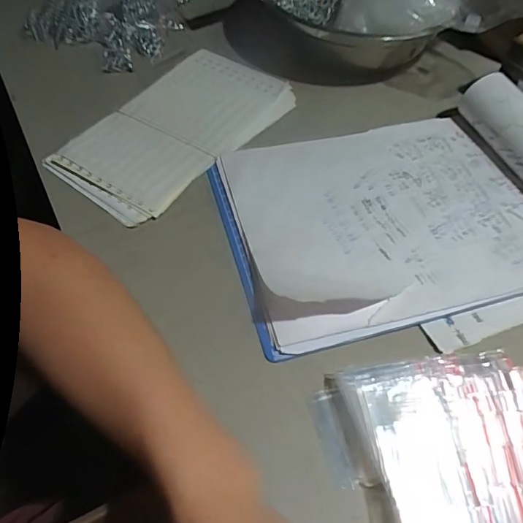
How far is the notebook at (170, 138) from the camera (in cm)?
48.7
